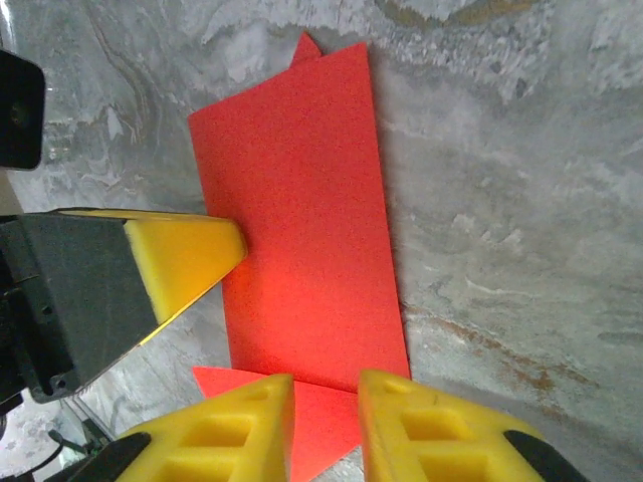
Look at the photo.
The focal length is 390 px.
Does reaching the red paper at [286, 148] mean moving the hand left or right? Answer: Left, that's it.
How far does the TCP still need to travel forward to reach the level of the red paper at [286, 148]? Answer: Roughly 58 mm.
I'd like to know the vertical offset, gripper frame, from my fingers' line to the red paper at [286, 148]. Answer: It's 45 mm up.
